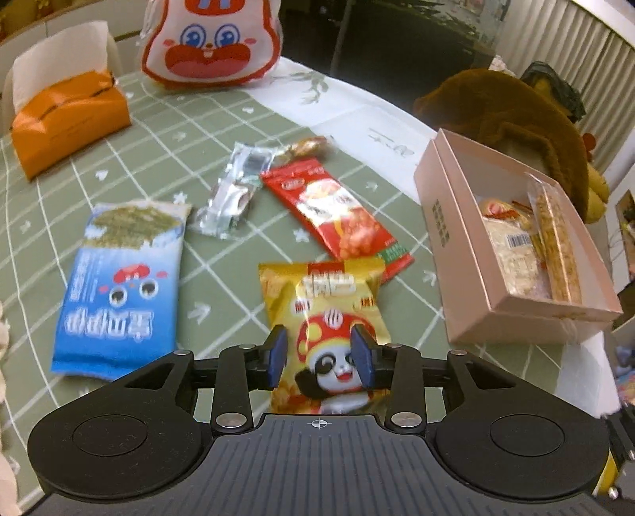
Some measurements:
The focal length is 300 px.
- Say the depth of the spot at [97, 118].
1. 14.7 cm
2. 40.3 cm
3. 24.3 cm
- 3
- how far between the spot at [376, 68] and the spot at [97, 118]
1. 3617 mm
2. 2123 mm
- 2
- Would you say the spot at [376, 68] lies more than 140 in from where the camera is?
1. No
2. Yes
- 1
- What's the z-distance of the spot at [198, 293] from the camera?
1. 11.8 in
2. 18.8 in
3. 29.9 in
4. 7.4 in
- 4
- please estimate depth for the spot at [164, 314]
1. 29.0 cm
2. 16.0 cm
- 2
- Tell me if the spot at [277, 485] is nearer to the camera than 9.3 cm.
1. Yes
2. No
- 1
